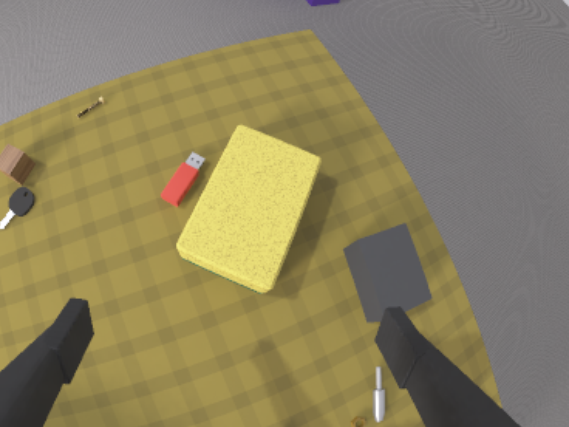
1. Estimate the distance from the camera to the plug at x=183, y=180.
roughly 24.0 centimeters
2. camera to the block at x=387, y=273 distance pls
roughly 22.7 centimeters
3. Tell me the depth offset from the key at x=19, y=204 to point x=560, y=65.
roughly 146.9 centimeters
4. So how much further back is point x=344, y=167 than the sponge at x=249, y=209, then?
roughly 6.5 centimeters
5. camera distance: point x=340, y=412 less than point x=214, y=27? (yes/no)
yes
